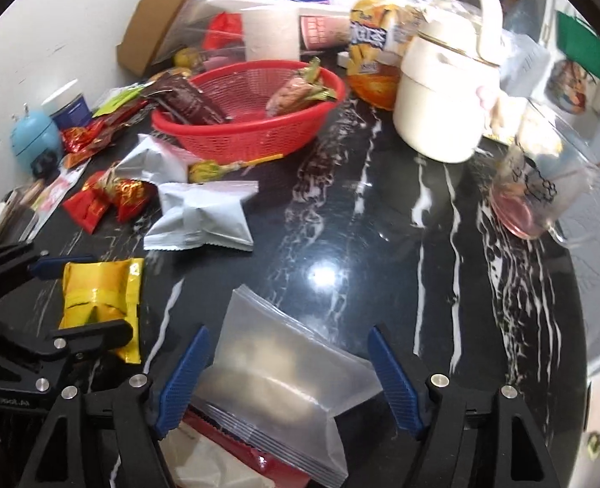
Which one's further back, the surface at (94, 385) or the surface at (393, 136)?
The surface at (393, 136).
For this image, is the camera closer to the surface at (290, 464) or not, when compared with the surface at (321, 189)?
Yep.
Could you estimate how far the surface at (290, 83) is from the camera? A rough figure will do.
194 millimetres.
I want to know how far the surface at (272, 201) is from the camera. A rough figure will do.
198 millimetres.
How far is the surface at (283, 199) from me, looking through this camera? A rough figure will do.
199 millimetres.
